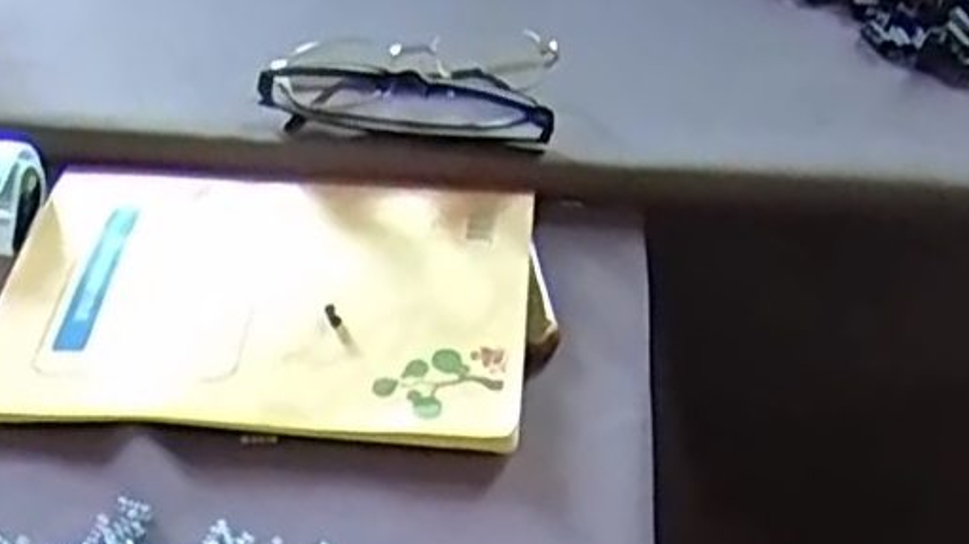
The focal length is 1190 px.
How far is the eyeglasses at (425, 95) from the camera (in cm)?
54.4
